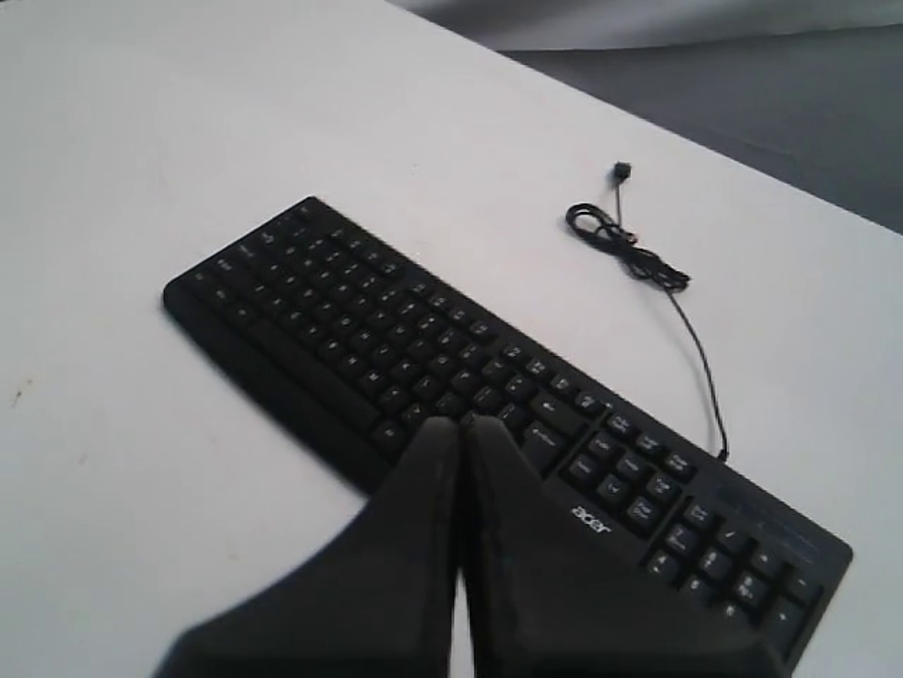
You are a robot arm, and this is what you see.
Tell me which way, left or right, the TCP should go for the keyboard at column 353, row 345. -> left
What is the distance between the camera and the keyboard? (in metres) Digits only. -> 0.45
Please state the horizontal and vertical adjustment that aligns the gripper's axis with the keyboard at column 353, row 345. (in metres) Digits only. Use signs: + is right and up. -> (-0.06, -0.11)
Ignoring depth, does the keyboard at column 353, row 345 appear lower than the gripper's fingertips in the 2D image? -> no
